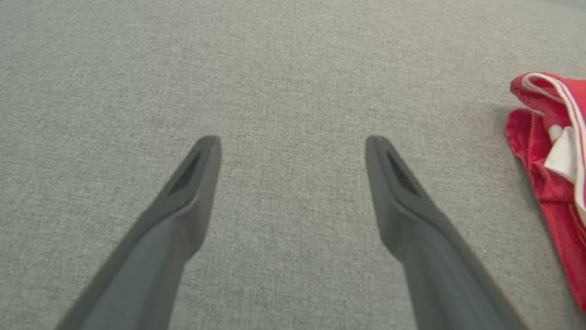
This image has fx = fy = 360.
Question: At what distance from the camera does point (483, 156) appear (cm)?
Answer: 21.9 cm.

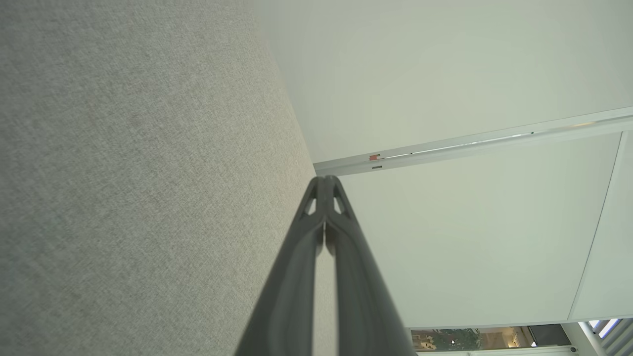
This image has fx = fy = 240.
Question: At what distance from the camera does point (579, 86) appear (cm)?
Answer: 60.3 cm.

